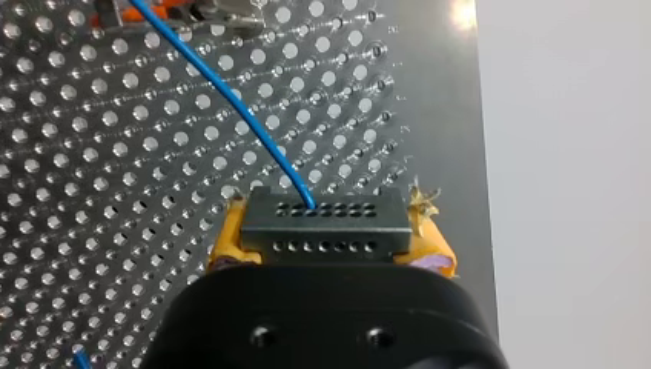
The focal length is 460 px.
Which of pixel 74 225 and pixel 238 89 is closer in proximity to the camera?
pixel 238 89

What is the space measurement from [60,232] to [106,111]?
10.2 centimetres

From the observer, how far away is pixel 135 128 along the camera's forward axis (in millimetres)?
327

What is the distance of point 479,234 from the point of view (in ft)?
1.160

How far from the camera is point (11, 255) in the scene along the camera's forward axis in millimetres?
358

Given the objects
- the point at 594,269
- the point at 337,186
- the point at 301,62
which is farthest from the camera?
the point at 594,269

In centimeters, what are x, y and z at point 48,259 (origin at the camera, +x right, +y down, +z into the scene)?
(-21.4, 4.7, 35.6)

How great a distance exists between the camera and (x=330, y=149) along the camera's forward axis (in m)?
0.331

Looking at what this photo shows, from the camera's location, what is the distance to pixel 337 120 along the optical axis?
325 mm

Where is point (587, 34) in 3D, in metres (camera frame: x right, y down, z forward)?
(0.183, -0.115, 0.327)

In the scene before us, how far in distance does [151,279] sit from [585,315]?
36.2 cm

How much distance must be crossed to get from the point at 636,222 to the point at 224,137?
0.330m

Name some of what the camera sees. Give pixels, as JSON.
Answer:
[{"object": "blue cable", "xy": [223, 93]}, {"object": "dark connector", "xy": [321, 211]}]

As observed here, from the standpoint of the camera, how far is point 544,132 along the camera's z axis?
0.347 metres

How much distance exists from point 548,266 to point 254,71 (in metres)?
0.280

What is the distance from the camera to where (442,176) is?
338mm

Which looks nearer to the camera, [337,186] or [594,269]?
[337,186]

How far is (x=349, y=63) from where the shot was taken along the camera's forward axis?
0.313 meters
